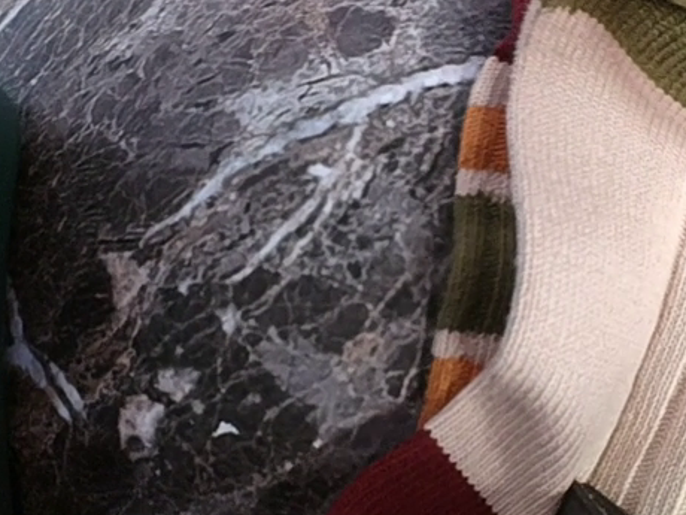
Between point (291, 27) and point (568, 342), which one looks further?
point (291, 27)

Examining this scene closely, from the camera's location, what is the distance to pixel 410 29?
0.392 feet

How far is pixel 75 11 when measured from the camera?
13.4 cm

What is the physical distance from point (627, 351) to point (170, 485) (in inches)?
4.18

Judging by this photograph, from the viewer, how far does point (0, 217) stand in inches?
4.47

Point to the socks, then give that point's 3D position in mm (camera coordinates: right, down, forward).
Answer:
[625, 251], at (55, -1, 89)

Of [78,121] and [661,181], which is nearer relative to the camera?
[661,181]

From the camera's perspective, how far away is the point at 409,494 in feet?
0.299

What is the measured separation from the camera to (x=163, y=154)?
0.122 m

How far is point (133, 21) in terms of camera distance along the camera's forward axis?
0.130 m

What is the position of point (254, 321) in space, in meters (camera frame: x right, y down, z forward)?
(-0.020, 0.014, 0.113)

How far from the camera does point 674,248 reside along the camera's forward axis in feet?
0.302

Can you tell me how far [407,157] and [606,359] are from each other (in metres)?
0.061

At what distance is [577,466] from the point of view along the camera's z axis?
0.087 m

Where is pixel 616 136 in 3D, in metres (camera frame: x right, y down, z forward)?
(0.052, -0.023, 0.086)

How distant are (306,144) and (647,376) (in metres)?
0.092

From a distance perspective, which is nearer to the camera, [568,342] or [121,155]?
[568,342]

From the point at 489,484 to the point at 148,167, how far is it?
0.352 feet
